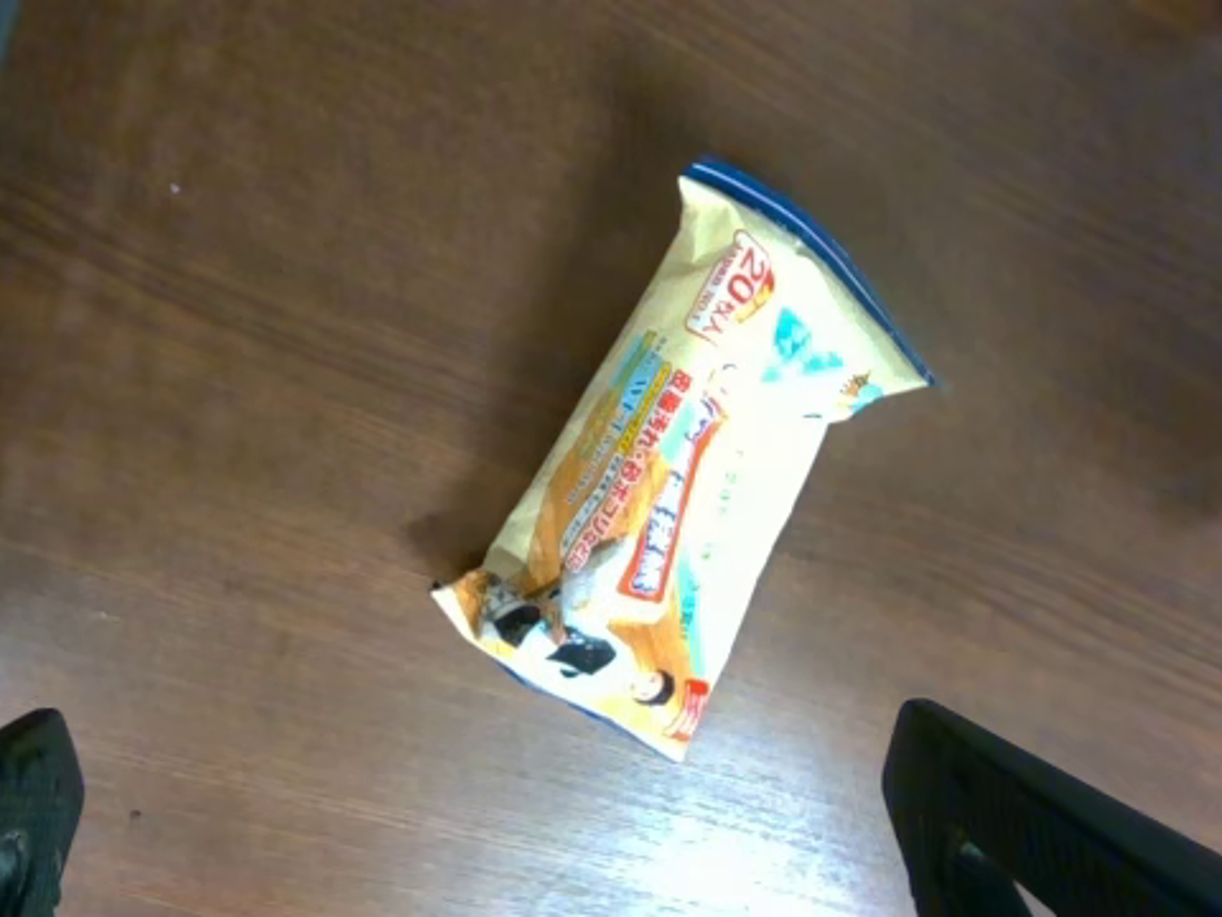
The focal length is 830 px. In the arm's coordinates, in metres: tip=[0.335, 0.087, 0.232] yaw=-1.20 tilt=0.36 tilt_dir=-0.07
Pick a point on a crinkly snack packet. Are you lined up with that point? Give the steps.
Crinkly snack packet: at (691, 459)
Where the gripper would land: (392, 462)
Error right in the picture ≈ 0.115 m
Error up in the picture ≈ 0.003 m
Picture right, in the arm's axes = (cos(yaw), sin(yaw)) = (cos(-1.20), sin(-1.20)) = (0.362, -0.932)
Picture up, in the arm's axes = (-sin(yaw), cos(yaw)) = (0.932, 0.362)
Move = error right × picture right + error up × picture up = 0.115 × (0.362, -0.932) + 0.003 × (0.932, 0.362) = (0.044, -0.106) m
Target = tip + move = (0.335, 0.087) + (0.044, -0.106) = (0.379, -0.019) m
Distance to move = √(0.044² + (-0.106)²) = 0.115 m
Lined up (within 0.02 m)? 0.115 ≥ 0.02, so no
